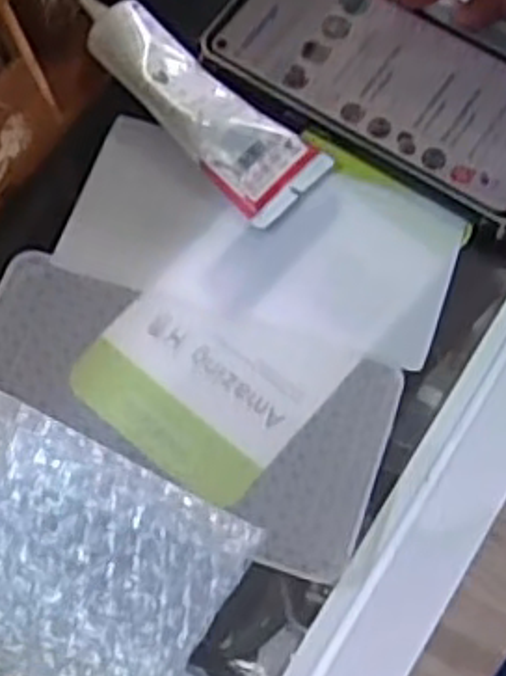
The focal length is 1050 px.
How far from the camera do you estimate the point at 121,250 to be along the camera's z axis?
0.432 meters

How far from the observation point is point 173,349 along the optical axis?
41.5 cm

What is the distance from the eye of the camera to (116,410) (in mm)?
406

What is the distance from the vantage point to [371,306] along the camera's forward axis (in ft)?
1.370

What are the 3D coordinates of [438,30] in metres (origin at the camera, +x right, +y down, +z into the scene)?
(0.080, -0.132, 0.453)

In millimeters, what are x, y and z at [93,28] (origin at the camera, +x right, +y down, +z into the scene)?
(-66, -129, 438)

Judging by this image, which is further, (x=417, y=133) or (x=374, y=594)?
(x=417, y=133)

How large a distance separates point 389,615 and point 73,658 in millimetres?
113

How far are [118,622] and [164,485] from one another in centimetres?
5.1

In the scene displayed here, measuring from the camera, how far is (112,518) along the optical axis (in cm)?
37.6

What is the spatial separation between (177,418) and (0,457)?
68mm

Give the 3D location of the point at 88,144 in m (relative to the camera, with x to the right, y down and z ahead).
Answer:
(-0.076, -0.090, 0.488)

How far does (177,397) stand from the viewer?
0.410 metres

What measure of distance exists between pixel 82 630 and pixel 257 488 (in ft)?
0.265

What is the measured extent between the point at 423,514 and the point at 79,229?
180mm

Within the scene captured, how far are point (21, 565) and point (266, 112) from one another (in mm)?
209

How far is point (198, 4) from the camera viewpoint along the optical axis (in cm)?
54.0

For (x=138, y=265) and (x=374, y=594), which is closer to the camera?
(x=374, y=594)

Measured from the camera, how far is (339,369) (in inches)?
16.03

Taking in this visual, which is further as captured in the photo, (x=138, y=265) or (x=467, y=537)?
(x=138, y=265)

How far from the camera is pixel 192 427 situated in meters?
0.405
